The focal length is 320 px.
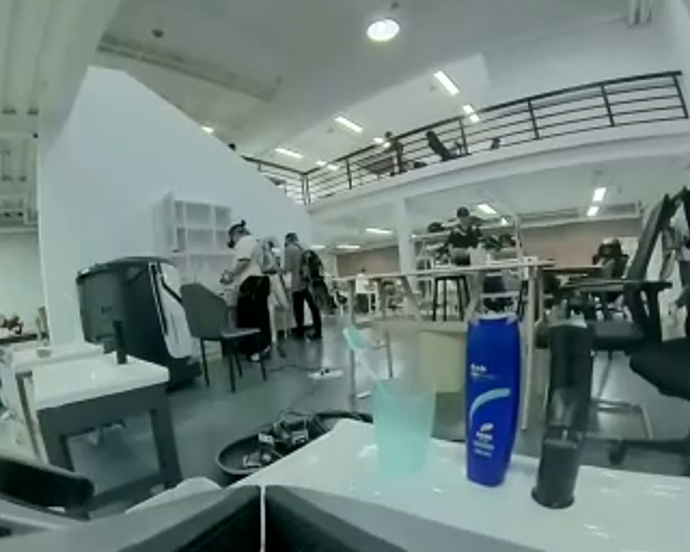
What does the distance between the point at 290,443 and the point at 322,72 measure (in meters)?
6.313

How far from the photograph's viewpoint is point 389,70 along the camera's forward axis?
17.513 ft

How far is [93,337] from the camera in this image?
1756 mm

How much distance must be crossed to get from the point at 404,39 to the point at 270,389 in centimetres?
568.4

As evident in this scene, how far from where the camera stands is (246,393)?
6.576ft

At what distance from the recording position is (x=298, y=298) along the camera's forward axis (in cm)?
396.7

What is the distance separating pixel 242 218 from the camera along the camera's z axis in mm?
3988

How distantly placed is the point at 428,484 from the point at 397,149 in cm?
614.8

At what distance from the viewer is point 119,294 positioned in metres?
1.779

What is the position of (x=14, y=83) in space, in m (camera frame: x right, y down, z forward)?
(-2.264, -1.554, 1.472)

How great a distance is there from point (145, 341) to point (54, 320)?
2.466 ft

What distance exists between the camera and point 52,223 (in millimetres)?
1838

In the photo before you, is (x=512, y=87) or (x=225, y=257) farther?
(x=512, y=87)

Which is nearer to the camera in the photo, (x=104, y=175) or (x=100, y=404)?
(x=100, y=404)

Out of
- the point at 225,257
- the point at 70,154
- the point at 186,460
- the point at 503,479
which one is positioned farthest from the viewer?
the point at 225,257

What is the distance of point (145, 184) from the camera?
2.769 metres

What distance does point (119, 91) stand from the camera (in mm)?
2604

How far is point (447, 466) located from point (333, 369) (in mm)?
2223

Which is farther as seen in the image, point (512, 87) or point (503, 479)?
point (512, 87)

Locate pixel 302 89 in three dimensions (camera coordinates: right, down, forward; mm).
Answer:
(-675, -3583, 5901)

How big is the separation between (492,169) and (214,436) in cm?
520.4

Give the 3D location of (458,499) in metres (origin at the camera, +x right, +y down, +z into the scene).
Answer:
(0.125, 0.219, 0.286)

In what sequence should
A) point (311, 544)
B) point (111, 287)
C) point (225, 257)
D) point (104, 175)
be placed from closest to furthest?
1. point (311, 544)
2. point (111, 287)
3. point (104, 175)
4. point (225, 257)
